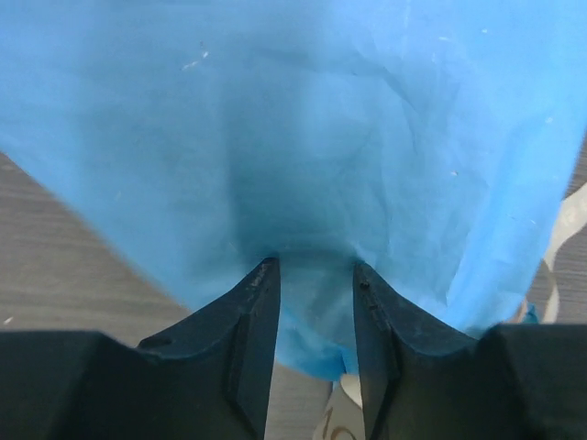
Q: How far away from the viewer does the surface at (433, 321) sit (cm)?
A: Approx. 8.5 centimeters
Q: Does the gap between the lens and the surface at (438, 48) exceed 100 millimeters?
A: Yes
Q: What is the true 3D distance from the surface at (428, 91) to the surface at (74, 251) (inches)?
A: Approx. 7.0 inches
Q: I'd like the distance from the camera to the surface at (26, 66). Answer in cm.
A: Approx. 15.0 centimeters
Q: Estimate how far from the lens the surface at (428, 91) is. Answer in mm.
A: Approx. 162 millimeters
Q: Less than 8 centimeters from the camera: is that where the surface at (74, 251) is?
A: No
